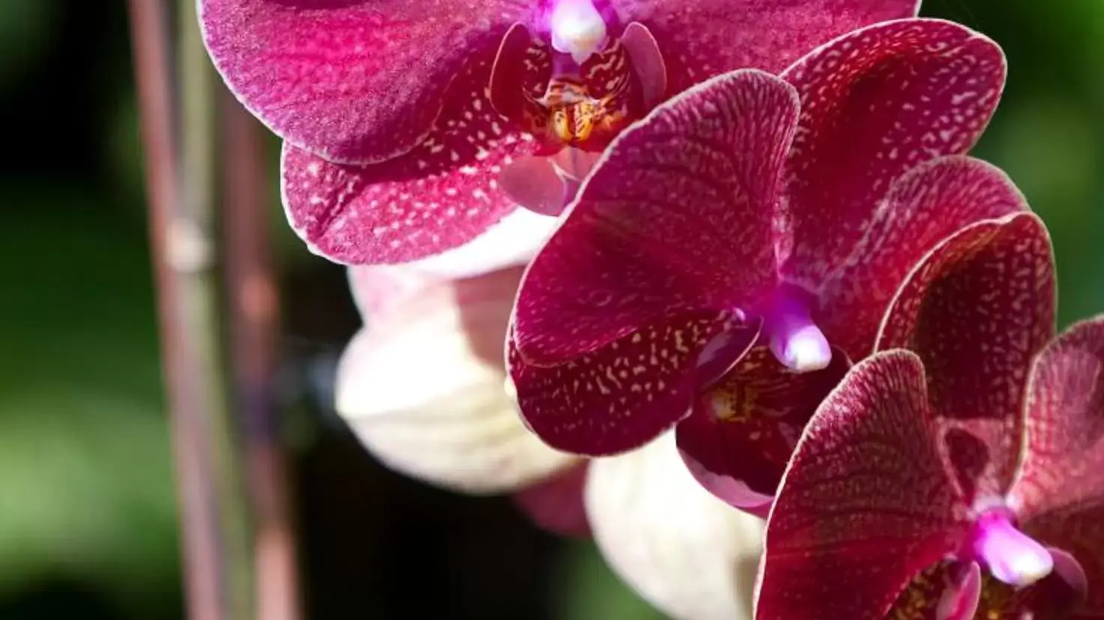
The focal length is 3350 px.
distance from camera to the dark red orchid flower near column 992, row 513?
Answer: 39.6 cm.
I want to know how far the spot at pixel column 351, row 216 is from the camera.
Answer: 40.3 cm.
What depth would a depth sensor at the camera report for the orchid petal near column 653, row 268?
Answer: 38.5 cm.
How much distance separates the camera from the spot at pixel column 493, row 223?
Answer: 41.1 cm.
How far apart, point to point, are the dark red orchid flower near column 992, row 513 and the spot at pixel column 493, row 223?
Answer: 7.0 cm.
